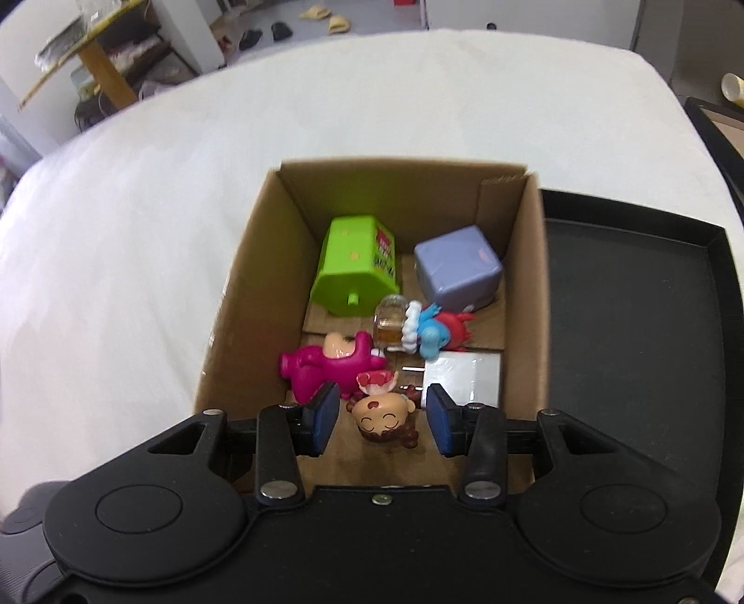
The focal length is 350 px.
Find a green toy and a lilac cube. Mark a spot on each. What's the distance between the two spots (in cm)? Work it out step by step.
Green toy: pixel (355, 278), depth ≈ 21.0 cm
Lilac cube: pixel (458, 269), depth ≈ 20.0 cm
Difference across the image ≈ 6.2 cm
Depth difference = 21.0 − 20.0 = 1.0 cm
Straight-line distance = √(difference across the image² + depth difference²) = √(6.2² + 1.0²) = 6.3 cm
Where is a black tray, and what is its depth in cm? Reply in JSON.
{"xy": [647, 347], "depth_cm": 21.1}
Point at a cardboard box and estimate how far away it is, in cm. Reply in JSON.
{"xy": [422, 200], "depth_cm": 20.5}
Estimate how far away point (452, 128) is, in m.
0.323
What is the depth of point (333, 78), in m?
0.398
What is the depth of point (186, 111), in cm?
45.7
